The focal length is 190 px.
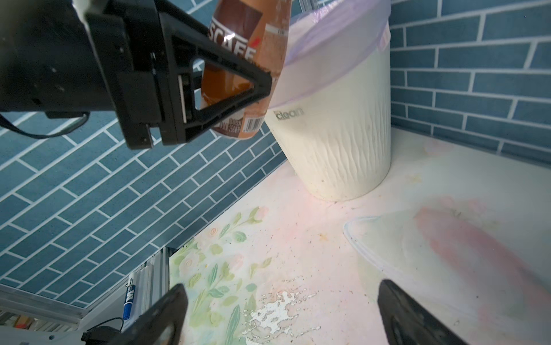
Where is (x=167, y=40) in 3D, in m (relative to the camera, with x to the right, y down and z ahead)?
(-0.057, -0.066, 0.098)

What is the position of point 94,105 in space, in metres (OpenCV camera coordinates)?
(-0.111, -0.042, 0.117)

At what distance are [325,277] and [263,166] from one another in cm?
41.3

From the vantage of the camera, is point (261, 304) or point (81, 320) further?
point (81, 320)

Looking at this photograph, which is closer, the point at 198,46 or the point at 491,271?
the point at 198,46

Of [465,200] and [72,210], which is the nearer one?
[465,200]

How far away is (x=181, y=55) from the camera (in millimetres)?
108

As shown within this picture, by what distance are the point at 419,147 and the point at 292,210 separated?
0.324 m

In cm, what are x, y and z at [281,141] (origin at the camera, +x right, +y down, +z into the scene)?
(0.2, -7.1, 38.2)

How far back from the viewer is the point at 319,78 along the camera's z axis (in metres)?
0.260

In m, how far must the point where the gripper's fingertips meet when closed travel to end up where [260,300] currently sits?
0.331

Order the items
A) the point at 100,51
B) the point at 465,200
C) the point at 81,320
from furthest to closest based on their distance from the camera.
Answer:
1. the point at 81,320
2. the point at 465,200
3. the point at 100,51

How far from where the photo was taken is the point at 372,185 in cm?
41.6

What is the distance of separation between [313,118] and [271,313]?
12.84 inches

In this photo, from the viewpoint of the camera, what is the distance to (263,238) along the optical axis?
47.2 cm

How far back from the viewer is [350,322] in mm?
295

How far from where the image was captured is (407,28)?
0.384 metres

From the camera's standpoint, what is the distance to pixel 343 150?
34.2cm

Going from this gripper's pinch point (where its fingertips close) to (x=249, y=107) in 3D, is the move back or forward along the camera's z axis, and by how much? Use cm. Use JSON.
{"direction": "forward", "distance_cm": 7.0}

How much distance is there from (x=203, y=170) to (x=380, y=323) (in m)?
0.531

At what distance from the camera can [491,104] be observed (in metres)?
0.348

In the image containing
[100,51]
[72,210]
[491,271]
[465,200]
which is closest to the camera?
[100,51]

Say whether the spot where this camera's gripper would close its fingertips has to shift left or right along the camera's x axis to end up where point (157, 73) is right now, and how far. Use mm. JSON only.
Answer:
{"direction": "left", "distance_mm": 63}

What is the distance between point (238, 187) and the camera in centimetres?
66.6

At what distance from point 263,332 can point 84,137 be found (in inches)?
20.99

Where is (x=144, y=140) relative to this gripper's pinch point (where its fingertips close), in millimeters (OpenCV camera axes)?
(-81, -73, 23)

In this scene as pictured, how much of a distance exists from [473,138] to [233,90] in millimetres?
511
